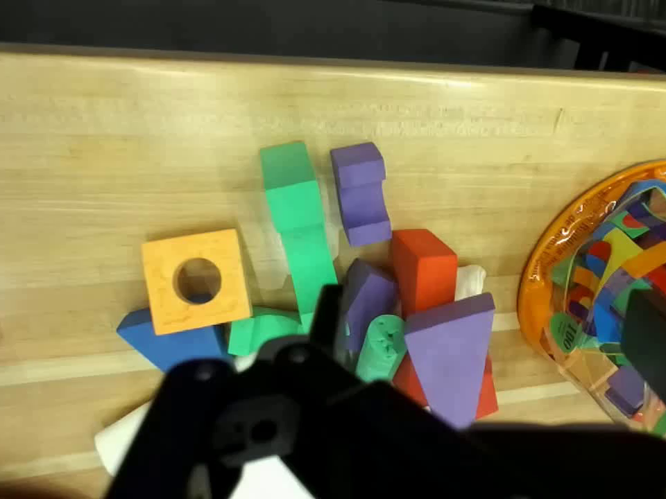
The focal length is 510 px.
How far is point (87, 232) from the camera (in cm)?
40.3
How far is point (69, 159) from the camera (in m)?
0.37
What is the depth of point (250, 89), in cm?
37.9
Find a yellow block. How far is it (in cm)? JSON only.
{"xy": [179, 316], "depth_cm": 40.4}
